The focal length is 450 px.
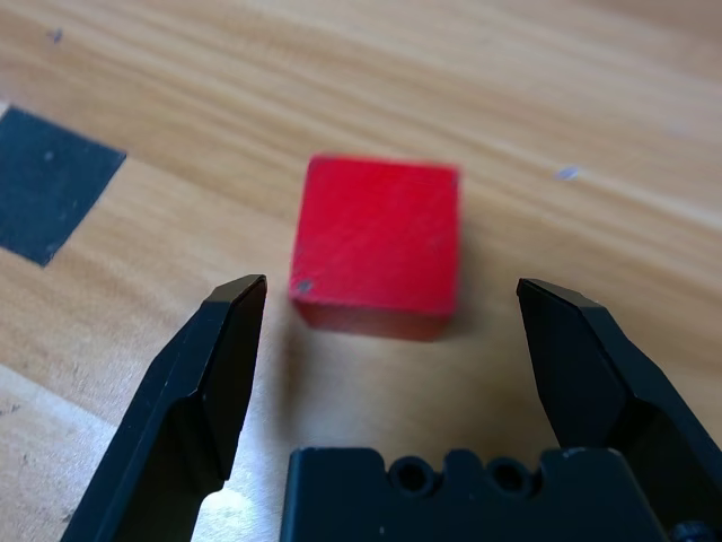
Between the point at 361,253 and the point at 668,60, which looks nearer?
the point at 361,253

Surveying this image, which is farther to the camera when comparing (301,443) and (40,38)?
(40,38)

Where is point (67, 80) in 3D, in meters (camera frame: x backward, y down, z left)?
(-0.193, -0.084, 0.127)

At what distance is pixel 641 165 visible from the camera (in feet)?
0.526

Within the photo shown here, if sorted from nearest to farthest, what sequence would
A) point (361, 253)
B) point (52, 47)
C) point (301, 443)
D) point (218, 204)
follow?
point (361, 253) → point (301, 443) → point (218, 204) → point (52, 47)

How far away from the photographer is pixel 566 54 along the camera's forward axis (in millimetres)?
181

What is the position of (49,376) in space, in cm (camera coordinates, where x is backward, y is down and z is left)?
(-14.6, 3.5, 10.2)

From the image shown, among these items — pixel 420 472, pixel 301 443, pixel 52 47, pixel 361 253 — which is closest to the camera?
pixel 420 472

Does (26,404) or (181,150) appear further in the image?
(181,150)

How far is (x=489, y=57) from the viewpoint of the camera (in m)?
0.183

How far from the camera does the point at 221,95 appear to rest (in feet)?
0.606

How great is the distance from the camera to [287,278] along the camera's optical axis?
0.154 metres

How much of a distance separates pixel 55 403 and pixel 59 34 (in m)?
0.170

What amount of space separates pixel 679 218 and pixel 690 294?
0.028 m

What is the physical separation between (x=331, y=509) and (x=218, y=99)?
0.173 meters

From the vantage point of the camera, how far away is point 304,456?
61 millimetres

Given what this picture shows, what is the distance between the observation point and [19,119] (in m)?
0.186

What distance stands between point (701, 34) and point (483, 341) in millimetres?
161

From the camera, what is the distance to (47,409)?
0.142m

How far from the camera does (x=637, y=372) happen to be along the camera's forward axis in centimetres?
8.3

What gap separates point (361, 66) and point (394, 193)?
0.315 feet

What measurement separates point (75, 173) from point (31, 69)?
6.6cm

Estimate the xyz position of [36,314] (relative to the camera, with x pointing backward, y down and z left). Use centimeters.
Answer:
(-15.4, 1.5, 11.2)
